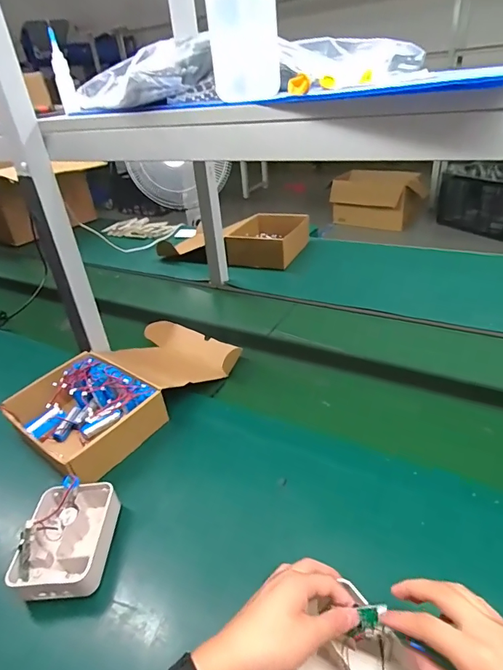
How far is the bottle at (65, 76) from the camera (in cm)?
65.1
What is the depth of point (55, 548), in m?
0.493
